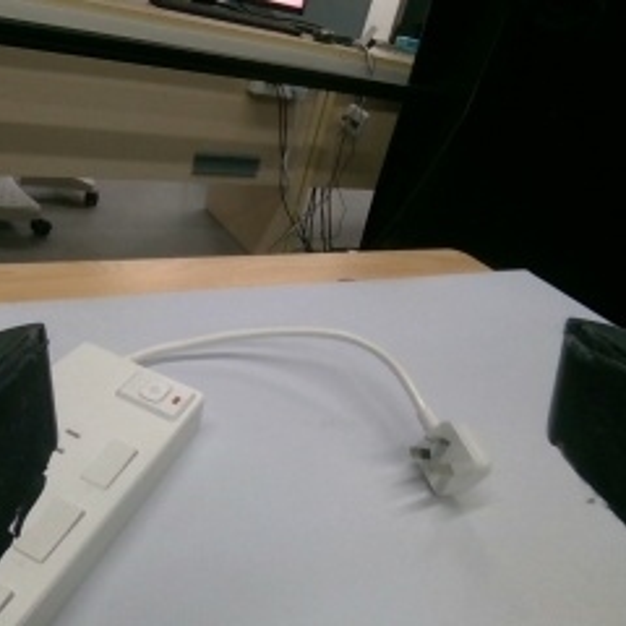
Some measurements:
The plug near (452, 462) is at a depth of 32 centimetres.
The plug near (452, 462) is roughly 3 centimetres across.
